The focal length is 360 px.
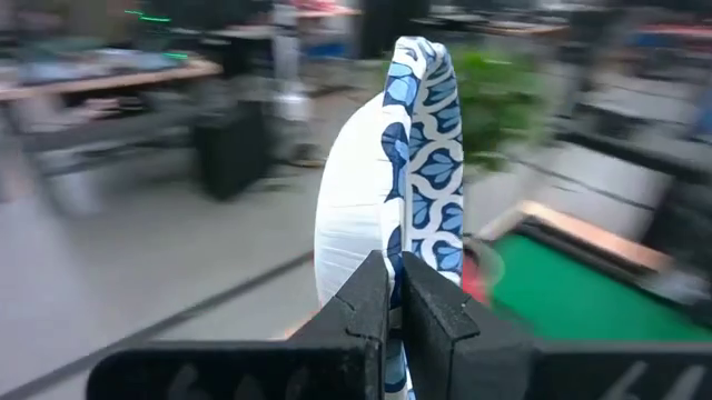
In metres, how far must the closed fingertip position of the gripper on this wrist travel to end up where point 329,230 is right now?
0.02

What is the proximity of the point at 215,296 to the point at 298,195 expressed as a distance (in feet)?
3.37

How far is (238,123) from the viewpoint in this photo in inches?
94.70

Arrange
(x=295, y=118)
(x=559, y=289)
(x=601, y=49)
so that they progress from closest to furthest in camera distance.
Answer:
(x=559, y=289), (x=601, y=49), (x=295, y=118)

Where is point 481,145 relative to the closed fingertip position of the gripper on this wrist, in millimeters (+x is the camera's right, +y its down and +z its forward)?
(139, -91, 332)

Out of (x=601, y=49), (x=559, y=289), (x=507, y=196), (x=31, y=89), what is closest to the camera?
(x=559, y=289)

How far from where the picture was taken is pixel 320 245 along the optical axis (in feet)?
0.38

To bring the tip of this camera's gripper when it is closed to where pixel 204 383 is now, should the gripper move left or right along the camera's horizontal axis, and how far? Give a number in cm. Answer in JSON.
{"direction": "left", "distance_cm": 2.6}

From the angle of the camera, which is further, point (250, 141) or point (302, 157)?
point (302, 157)

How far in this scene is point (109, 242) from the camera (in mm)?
2133

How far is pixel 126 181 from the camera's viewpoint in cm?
274.3

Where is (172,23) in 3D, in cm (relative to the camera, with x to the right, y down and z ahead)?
(-137.9, -133.4, 264.6)

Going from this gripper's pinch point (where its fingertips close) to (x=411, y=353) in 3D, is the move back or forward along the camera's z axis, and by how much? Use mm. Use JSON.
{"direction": "back", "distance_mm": 26}

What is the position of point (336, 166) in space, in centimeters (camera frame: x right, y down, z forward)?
(-0.7, -1.2, 11.7)

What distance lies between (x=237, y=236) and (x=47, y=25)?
1794 millimetres

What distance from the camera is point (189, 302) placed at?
1.76 meters

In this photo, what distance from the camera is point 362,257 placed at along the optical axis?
0.10 meters

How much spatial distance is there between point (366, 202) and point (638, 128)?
132.7cm

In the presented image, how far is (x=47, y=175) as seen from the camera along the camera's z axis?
234.4cm

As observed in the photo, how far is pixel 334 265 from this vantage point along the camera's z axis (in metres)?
0.11

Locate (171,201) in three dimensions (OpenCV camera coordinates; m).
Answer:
(-1.316, -0.014, 2.521)

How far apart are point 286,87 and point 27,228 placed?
2342 millimetres

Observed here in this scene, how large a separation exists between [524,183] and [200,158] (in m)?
2.44

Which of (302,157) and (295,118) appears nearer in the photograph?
(302,157)

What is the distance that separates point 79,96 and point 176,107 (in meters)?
0.56

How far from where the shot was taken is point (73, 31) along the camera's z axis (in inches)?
91.79
